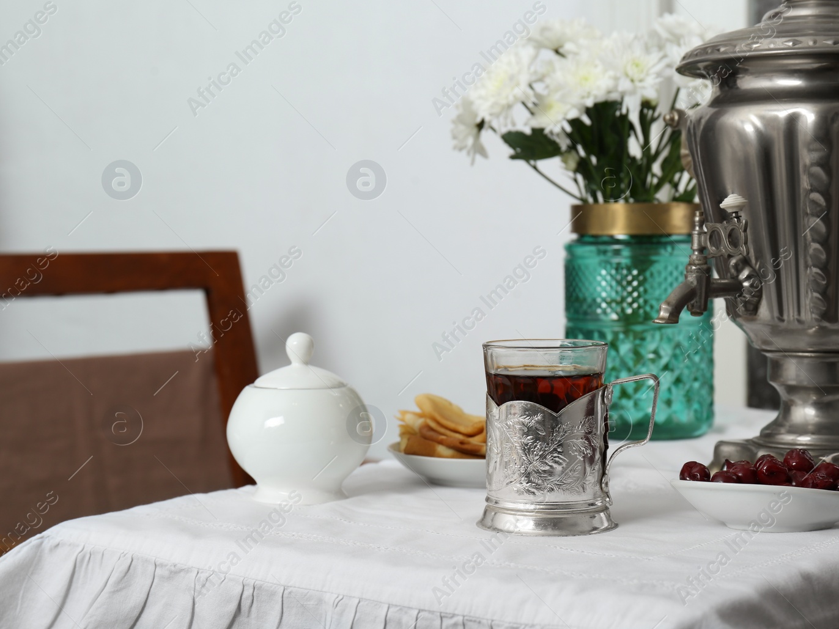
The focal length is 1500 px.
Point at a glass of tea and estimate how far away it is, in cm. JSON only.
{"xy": [549, 437], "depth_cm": 88.2}
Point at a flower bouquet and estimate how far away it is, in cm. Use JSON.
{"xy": [611, 197], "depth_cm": 123.4}
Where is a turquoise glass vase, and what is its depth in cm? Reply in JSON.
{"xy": [633, 337], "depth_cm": 120.2}
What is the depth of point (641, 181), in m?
1.234
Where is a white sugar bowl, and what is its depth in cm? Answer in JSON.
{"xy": [298, 431], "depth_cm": 96.4}
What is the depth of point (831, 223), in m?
0.994
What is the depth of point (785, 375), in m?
1.040
